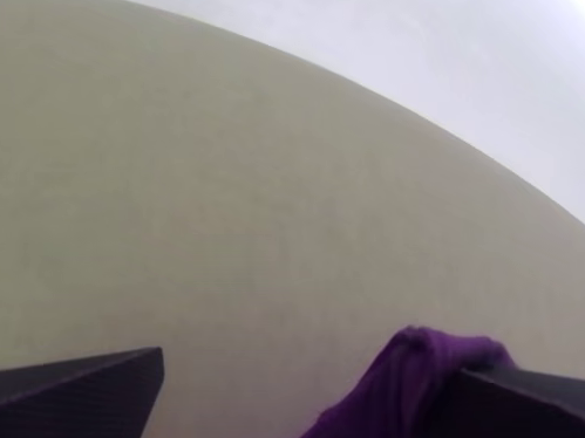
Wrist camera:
Estimate depth: the spot at (47, 339). (Unit: cm) Answer: 13 centimeters.
What's the camera depth reading for the spot at (374, 62) in cm? Answer: 43 centimeters.
Need to know how much deeper the spot at (348, 344) is than the spot at (231, 351). (Unit: cm) Answer: 3 centimeters.
Give me the depth of the spot at (197, 173). (Unit: cm) Answer: 20 centimeters.
The spot at (20, 342) or the spot at (387, 291): which one is nearer the camera? Answer: The spot at (20, 342).
In the actual world, the spot at (231, 351) is how far from the spot at (374, 62) in cm? Answer: 37 centimeters.
